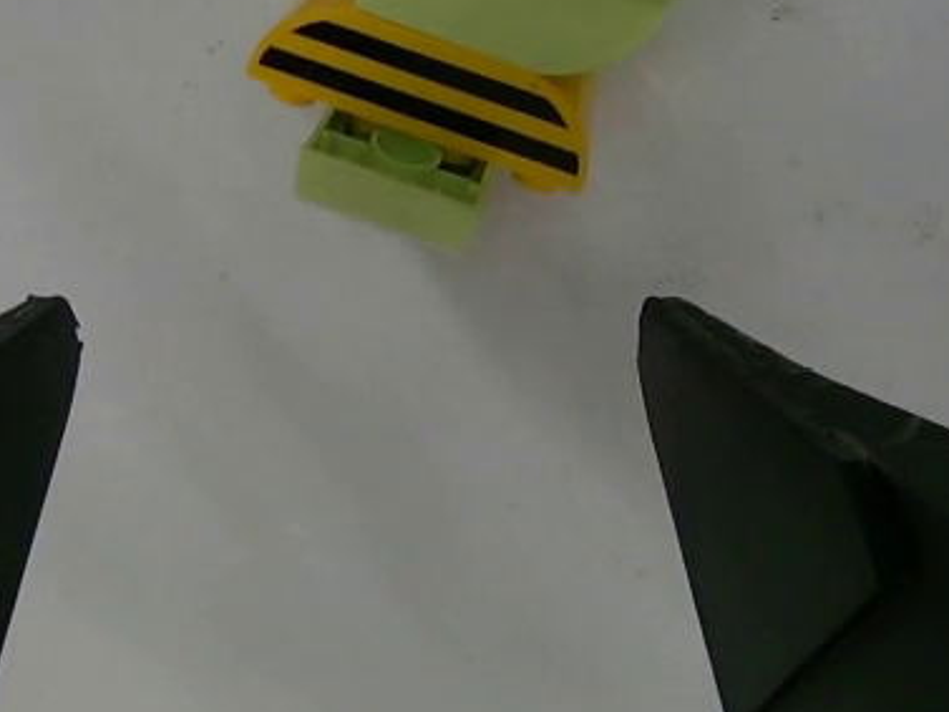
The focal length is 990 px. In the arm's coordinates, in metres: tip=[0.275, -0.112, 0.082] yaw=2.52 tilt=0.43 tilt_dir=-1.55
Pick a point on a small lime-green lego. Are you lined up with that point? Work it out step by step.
Small lime-green lego: pixel (383, 177)
Going straight down, the gripper lands at: (395, 226)
Gap right in the image ≈ -0.001 m
Gap up in the image ≈ 0.010 m
Image right, in the arm's axes = (cos(yaw), sin(yaw)) = (cos(2.52), sin(2.52)) = (-0.813, 0.582)
Image up, in the arm's axes = (-sin(yaw), cos(yaw)) = (-0.582, -0.813)
Move = gap right × image right + gap up × image up = -0.001 × (-0.813, 0.582) + 0.010 × (-0.582, -0.813) = (-0.005, -0.009) m
New position = tip + move = (0.275, -0.112) + (-0.005, -0.009) = (0.270, -0.121) m
Distance to move = √((-0.005)² + (-0.009)²) = 0.010 m
Lined up (within 0.02 m)? 0.010 < 0.02, so yes
